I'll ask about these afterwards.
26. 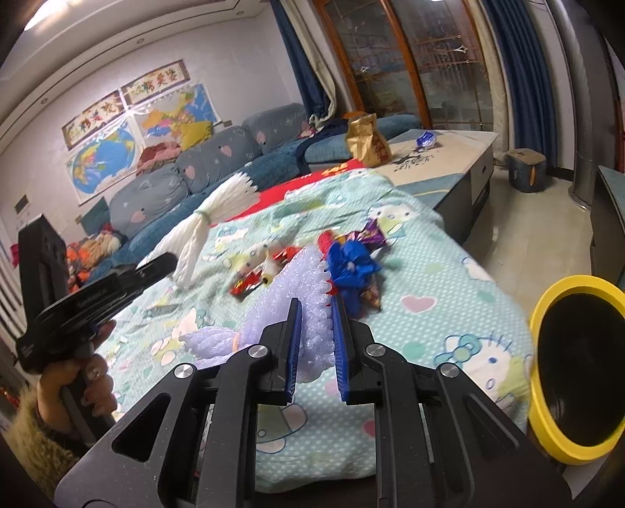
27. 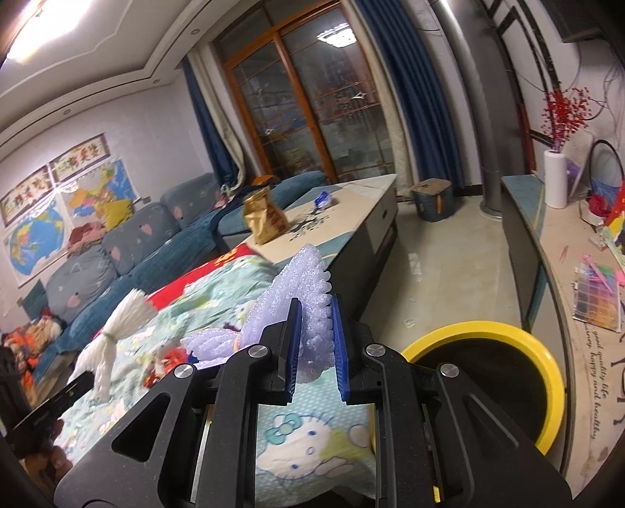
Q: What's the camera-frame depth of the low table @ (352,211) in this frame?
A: about 115.2 centimetres
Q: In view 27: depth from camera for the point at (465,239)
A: about 126.8 centimetres
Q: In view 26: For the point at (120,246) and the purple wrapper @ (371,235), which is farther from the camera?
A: the point at (120,246)
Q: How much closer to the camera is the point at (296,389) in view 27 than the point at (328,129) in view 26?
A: 196.7 centimetres
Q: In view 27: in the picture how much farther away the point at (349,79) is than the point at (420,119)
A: about 38.9 centimetres
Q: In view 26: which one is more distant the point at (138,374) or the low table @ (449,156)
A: the low table @ (449,156)
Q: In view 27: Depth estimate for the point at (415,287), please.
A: about 112.3 centimetres
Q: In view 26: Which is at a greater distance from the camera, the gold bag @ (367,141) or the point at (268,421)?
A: the gold bag @ (367,141)
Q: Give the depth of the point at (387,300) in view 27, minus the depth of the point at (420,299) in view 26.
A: 89.5 centimetres
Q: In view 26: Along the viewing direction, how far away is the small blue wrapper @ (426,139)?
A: about 107.0 centimetres
